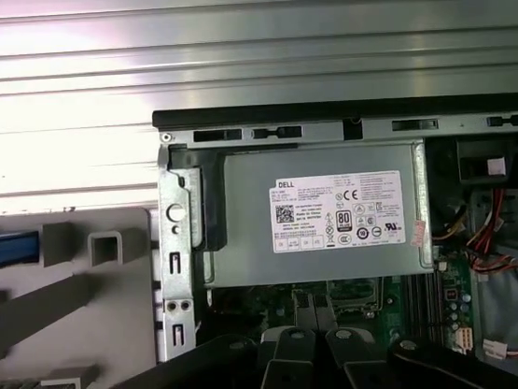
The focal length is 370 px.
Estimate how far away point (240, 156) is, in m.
0.21
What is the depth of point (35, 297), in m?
0.28
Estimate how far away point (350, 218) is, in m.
0.21
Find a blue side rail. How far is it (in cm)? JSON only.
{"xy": [9, 250], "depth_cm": 29.1}
